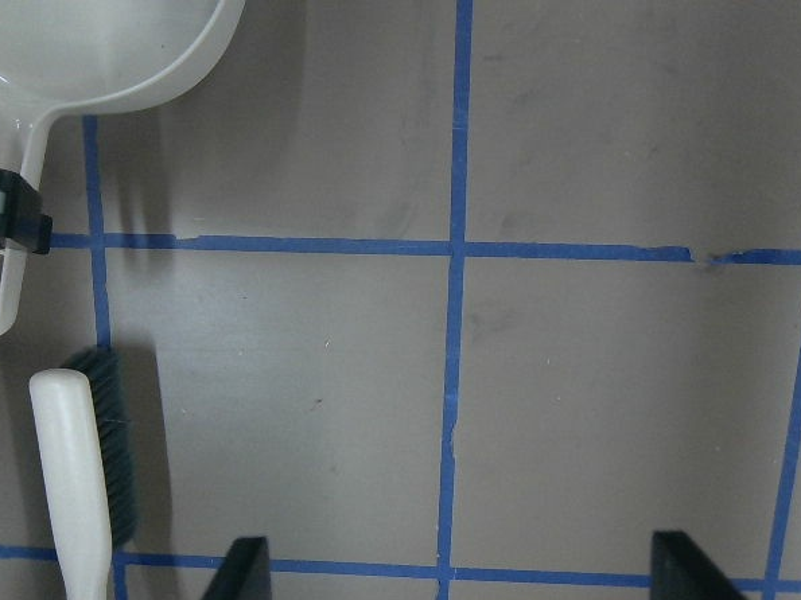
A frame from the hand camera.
Which way is the white brush handle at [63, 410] from the gripper, left or right?
1: left 2: right
=> 1
How far past the fingertips, in the pointing direction, is the white brush handle?
1: 23 centimeters 2: 70 centimeters 3: 40 centimeters
=> 1
